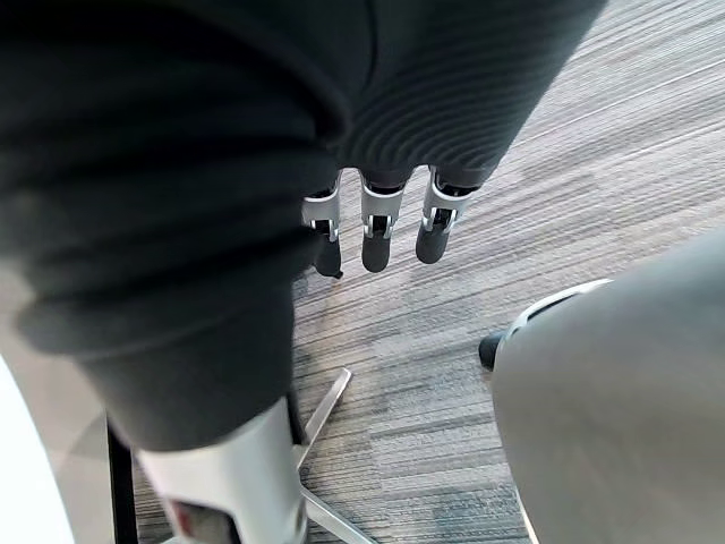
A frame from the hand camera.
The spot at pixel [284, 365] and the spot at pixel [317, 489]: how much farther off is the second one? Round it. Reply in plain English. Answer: 58 centimeters farther.
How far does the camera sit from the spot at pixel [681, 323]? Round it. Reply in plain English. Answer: Approximately 11 centimeters.
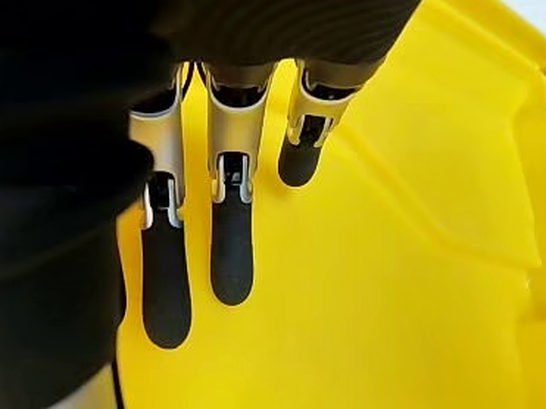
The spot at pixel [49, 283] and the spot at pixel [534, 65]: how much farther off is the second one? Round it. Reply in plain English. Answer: 28 centimeters farther.
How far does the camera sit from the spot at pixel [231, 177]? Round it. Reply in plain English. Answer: Approximately 15 centimeters.
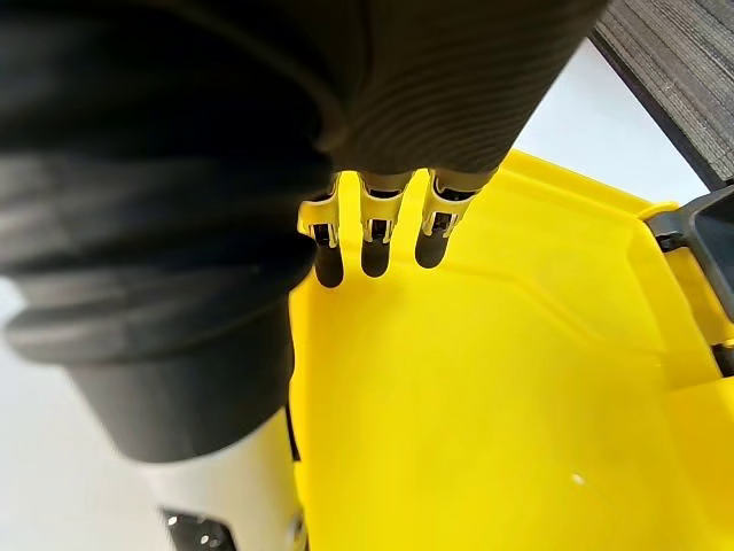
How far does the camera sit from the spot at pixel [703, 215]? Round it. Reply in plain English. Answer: Approximately 27 centimeters.
